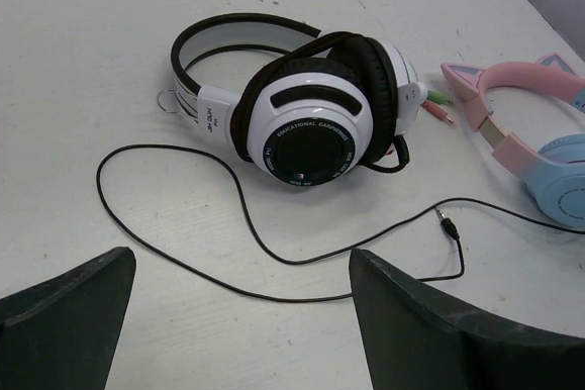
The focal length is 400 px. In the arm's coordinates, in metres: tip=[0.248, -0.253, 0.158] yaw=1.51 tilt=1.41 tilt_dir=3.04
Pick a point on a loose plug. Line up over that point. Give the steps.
Loose plug: at (449, 224)
Where the gripper would land: (199, 338)
Offset right in the image: about 0.208 m
Offset up in the image: about 0.104 m
Image right, in the arm's axes = (cos(yaw), sin(yaw)) = (cos(1.51), sin(1.51)) = (0.061, 0.998)
Image up, in the arm's axes = (-sin(yaw), cos(yaw)) = (-0.998, 0.061)
Move = offset right * image right + offset up * image up = 0.208 * (0.061, 0.998) + 0.104 * (-0.998, 0.061) = (-0.091, 0.214) m
New position = tip + move = (0.248, -0.253) + (-0.091, 0.214) = (0.157, -0.039) m
Length of the move = sqrt((-0.091)^2 + 0.214^2) = 0.233 m
Already lined up (within 0.02 m)? 0.233 >= 0.02, so no
